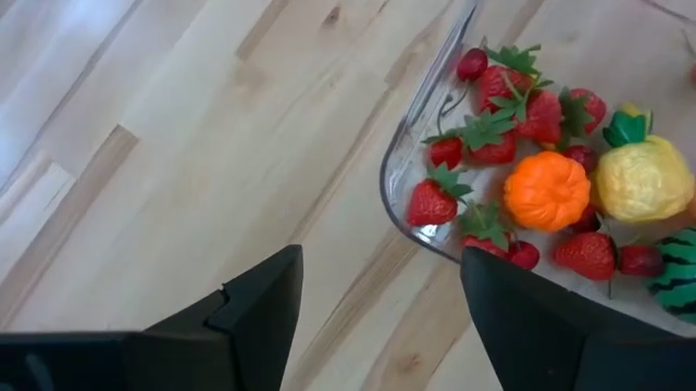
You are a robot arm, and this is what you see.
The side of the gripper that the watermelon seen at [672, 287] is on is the right.
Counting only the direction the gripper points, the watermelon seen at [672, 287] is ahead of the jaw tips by 8.1 cm.
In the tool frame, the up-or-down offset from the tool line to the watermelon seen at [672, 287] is 6.4 cm down.
